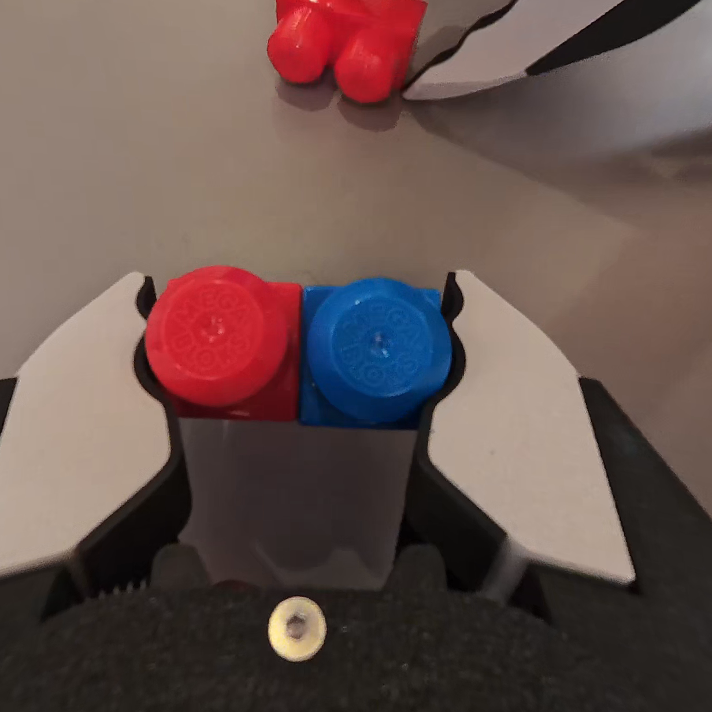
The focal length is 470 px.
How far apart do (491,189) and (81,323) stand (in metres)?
0.172

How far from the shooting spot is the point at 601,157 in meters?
0.213

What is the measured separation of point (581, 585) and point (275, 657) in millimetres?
38

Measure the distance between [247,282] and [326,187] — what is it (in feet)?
0.409

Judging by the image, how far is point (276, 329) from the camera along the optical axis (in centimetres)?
8.5

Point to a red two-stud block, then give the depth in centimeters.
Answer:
(345, 29), 18.7 centimeters

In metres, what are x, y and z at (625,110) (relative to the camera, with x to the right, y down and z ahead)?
(0.123, -0.117, 0.221)

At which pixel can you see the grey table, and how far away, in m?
(51, 110), 0.189 m

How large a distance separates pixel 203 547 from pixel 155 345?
0.098 metres

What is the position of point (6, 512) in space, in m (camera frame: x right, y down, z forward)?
(-0.049, 0.021, 0.062)

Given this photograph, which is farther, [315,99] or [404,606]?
[315,99]

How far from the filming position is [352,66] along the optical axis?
0.184 meters

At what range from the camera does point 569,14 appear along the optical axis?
0.155 metres

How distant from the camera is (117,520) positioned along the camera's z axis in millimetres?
63

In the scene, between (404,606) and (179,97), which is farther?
(179,97)

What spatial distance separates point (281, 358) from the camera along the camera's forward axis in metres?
0.087

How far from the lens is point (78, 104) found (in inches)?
7.52

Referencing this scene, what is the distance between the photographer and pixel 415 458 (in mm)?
77
